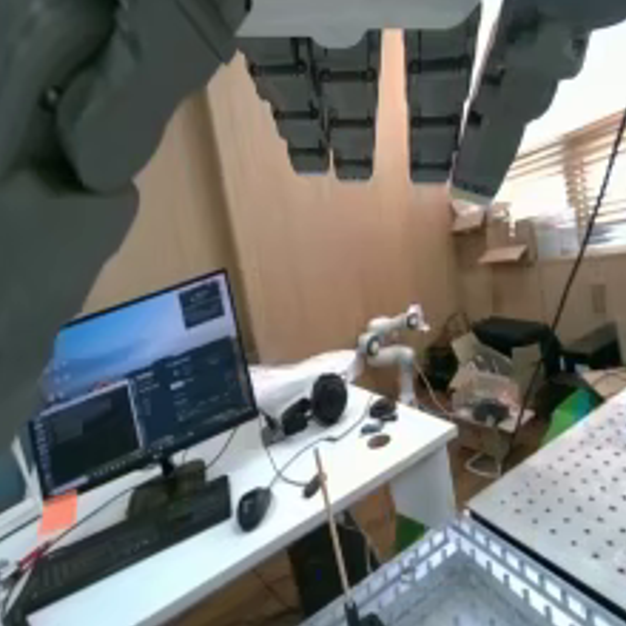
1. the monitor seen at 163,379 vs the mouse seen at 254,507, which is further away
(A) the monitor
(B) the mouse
A
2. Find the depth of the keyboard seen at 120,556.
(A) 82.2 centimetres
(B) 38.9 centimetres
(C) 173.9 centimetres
A
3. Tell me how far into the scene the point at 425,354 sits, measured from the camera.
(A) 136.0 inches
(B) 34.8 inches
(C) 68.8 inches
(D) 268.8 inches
A
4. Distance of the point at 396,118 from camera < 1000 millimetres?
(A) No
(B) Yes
A
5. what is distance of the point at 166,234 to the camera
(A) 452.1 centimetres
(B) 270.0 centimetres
B
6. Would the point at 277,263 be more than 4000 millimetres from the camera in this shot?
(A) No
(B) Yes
A
